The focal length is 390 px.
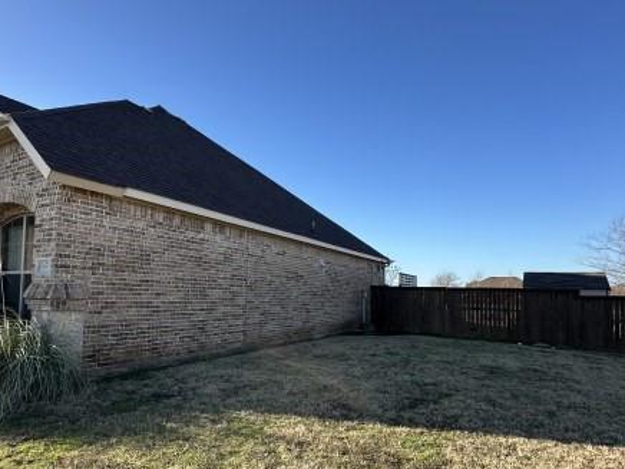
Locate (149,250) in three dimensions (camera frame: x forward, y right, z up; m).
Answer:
(6.51, -2.85, -0.29)

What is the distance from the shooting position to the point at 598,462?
349cm

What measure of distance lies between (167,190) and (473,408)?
237 inches

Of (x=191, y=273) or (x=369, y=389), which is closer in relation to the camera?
(x=369, y=389)

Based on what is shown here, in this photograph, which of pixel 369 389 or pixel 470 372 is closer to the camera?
pixel 369 389

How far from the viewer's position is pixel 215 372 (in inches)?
243

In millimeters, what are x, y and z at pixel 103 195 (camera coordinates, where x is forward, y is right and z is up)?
(5882, -3303, 596)

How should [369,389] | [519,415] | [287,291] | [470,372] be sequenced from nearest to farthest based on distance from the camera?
[519,415] < [369,389] < [470,372] < [287,291]

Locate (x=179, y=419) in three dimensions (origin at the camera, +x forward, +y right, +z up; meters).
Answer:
(3.90, -1.44, -2.01)

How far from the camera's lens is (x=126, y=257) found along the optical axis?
20.0ft

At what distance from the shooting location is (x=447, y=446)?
143 inches

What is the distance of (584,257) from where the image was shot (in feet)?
75.8

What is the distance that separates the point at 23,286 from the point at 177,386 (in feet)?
11.6

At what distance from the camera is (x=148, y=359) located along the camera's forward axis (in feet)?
20.6

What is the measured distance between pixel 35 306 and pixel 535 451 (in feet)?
20.3

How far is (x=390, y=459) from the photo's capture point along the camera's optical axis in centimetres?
325

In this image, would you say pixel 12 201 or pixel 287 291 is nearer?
pixel 12 201

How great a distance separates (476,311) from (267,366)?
8.54 m

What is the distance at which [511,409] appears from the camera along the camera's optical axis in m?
5.00

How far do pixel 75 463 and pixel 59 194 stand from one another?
155 inches

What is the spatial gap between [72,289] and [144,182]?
2317 millimetres

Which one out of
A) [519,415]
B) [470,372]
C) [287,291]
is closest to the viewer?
[519,415]

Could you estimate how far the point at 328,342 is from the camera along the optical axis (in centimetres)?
1091
